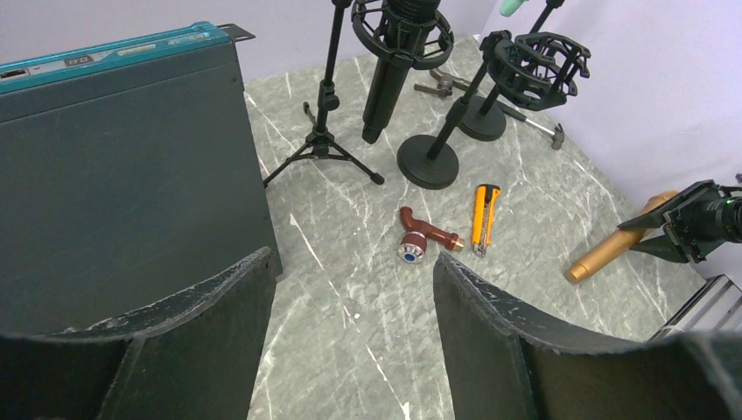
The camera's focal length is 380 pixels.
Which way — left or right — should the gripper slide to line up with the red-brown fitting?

right

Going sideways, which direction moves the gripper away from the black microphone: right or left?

left

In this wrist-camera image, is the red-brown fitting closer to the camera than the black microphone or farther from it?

farther

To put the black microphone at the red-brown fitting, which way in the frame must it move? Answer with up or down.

down

